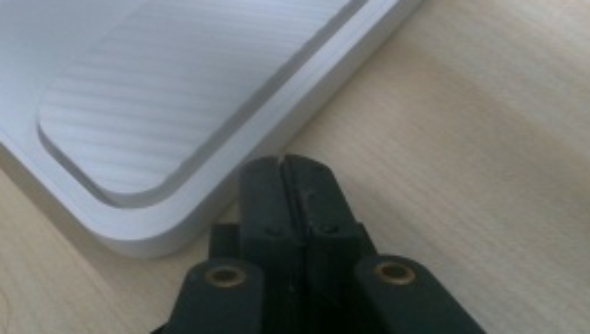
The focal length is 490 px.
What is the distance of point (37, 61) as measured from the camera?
10.9 centimetres

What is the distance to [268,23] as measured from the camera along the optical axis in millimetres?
110

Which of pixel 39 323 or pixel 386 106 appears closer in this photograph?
pixel 39 323

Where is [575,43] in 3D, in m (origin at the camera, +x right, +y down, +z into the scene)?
(0.074, -0.033, 0.138)

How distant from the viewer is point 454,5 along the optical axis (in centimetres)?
14.1

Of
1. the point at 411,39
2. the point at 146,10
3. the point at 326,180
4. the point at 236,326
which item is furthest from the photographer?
the point at 411,39

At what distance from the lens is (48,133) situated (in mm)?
96

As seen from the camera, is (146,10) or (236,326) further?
(146,10)

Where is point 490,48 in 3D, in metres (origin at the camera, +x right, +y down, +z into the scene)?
(0.051, -0.032, 0.136)

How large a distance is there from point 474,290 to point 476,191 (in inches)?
0.91

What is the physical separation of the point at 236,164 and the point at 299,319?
34 millimetres

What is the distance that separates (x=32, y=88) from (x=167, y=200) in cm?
4.5

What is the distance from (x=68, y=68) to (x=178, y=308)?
2.62 inches

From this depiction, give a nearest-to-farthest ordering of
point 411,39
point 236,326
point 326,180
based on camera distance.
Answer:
point 236,326, point 326,180, point 411,39

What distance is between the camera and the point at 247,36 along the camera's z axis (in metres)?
0.108

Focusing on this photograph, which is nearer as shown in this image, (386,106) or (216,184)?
(216,184)

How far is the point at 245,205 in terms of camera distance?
8.9cm

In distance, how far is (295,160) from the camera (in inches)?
3.66

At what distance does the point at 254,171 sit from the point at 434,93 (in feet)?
0.198

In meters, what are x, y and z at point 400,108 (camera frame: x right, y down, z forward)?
(0.026, -0.015, 0.127)

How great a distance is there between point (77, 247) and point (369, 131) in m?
0.076

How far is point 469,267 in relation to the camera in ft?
0.367

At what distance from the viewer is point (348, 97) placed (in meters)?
0.128
